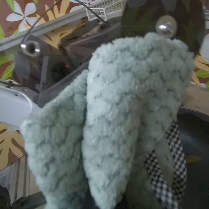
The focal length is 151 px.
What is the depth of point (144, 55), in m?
0.069
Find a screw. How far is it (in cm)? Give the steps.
Position in the image: (166, 26)
Endpoints: (157, 21), (177, 30)
Apparent size = sqrt((177 - 157)**2 + (30 - 21)**2) = 22 px
Physical size ~ 1.4 cm
Depth = focal length * physical size / apparent size = 151 * 1.4 / 22 = 9.6 cm
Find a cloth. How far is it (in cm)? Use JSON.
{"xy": [110, 113], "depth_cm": 6.5}
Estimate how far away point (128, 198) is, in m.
0.072
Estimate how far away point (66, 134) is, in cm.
7.1
